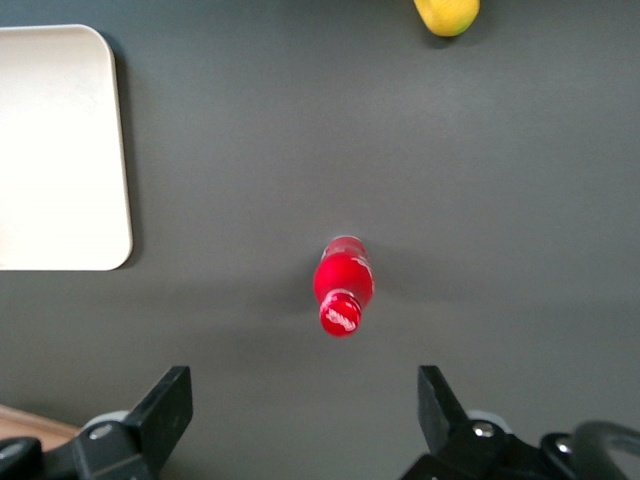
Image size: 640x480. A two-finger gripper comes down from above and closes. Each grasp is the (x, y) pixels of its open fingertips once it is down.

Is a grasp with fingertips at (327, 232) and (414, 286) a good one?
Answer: No

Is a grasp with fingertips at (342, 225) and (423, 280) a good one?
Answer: No

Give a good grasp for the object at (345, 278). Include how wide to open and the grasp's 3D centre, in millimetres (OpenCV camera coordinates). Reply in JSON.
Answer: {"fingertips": [[306, 294], [375, 299]], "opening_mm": 49, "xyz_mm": [12, 40, 276]}

